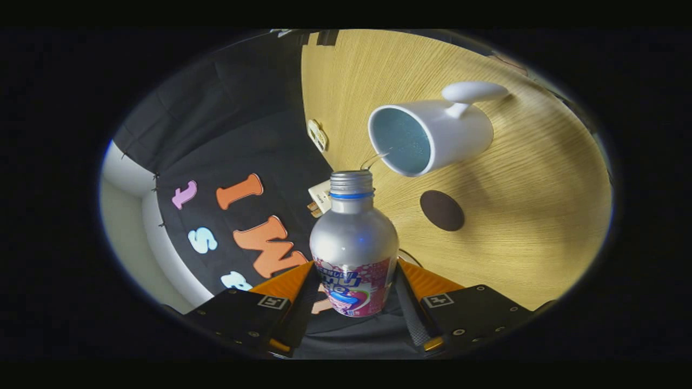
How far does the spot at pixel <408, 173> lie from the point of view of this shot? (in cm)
12.1 centimeters.

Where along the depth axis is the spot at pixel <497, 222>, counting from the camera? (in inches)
5.4 inches.

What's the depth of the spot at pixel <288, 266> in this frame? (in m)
0.675 meters.

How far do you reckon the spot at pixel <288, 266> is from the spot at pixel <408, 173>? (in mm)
716 millimeters.

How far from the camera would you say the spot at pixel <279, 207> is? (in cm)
69.8 centimeters.

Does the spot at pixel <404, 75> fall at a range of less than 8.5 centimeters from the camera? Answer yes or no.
No.

